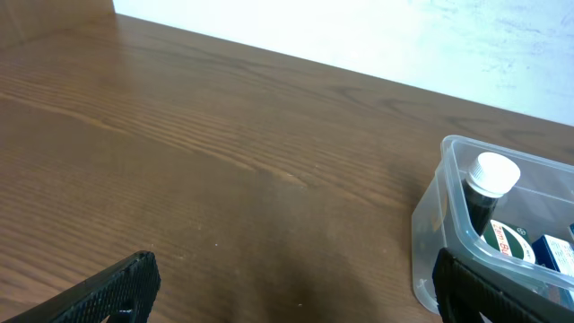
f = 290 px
The bottle at [493, 174]: how far in front of the fingers, along the direction the hand points? Answer in centimeters.

11.2

How far to the left or right of where the gripper is pointing is the bottle at [493, 174]? Answer in centimeters.

14.7 right

